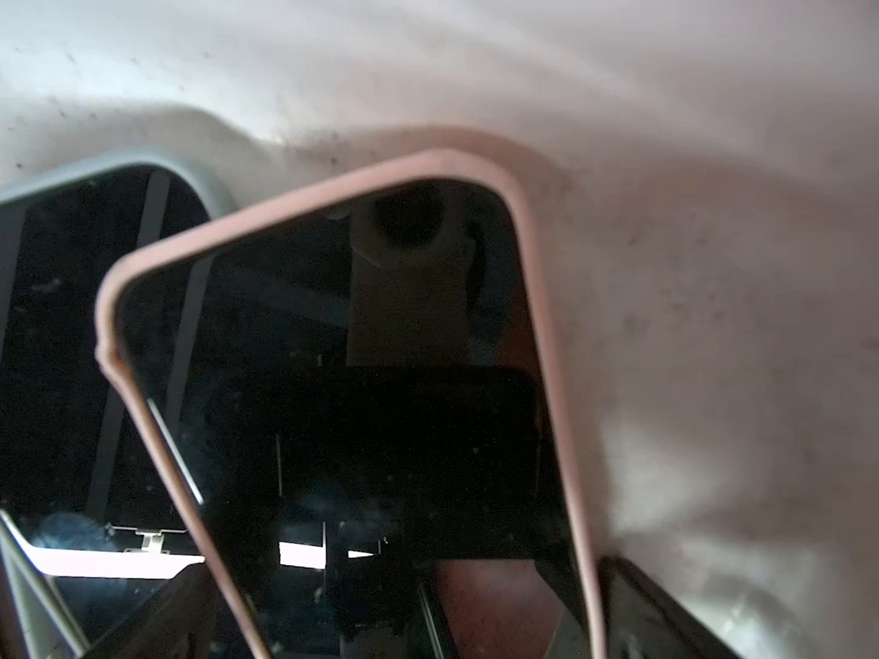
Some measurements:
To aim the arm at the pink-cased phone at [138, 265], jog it five centimetres to the left and seven centimetres up.
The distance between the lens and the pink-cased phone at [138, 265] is seven centimetres.
